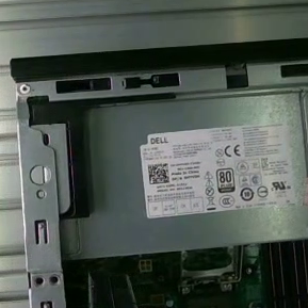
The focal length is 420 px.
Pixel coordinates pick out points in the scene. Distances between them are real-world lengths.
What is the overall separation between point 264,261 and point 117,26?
238 millimetres

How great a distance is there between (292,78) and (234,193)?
0.065m

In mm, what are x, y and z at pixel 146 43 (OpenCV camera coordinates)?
(-7, -100, 380)

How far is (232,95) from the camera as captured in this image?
0.737 feet

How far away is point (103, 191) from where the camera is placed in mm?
214

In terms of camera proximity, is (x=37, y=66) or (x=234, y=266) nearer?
(x=37, y=66)

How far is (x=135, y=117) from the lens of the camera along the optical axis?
0.216 metres

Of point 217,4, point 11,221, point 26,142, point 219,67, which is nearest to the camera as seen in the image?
point 26,142

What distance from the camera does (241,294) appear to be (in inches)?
14.81

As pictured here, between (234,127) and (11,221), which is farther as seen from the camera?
(11,221)

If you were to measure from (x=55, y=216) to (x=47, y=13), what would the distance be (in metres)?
0.234

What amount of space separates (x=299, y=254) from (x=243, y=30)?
0.657ft

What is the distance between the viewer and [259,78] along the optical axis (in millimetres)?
219

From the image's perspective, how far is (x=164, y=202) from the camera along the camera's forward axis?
0.220 m

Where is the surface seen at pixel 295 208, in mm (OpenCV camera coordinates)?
(71, 27, 233)

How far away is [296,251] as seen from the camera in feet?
1.248

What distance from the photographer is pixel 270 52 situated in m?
0.218
